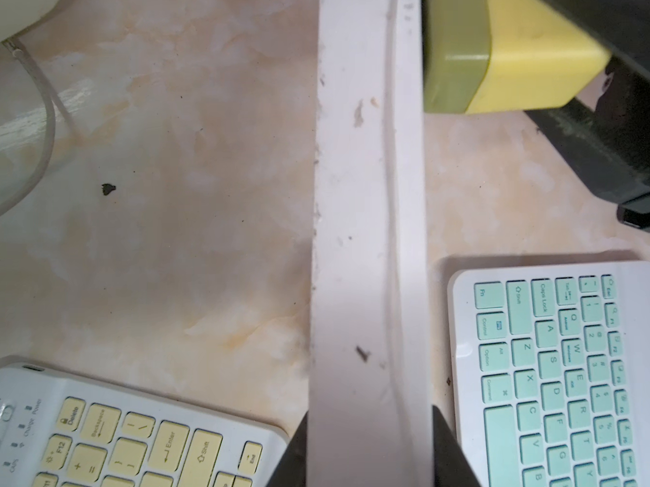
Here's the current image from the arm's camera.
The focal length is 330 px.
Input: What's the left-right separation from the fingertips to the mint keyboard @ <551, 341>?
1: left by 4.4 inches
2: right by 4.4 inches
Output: 2
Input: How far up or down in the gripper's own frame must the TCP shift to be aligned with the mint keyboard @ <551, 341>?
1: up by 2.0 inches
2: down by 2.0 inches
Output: 2
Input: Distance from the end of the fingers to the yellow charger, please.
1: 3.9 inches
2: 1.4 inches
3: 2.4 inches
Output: 1
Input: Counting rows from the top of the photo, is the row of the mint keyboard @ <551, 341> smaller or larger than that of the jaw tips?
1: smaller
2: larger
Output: 1
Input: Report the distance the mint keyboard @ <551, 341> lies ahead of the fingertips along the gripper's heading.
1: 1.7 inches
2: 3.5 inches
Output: 2
